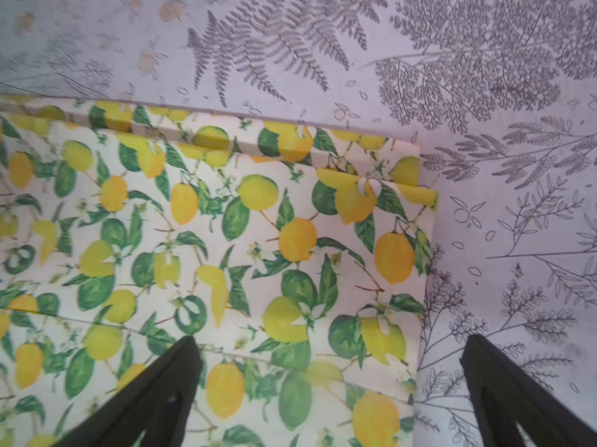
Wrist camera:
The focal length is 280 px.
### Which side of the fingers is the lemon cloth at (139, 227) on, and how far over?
Left: 0.127 meters

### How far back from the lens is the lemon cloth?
0.179 meters

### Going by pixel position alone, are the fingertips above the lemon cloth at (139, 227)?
No

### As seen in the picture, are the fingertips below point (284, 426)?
No

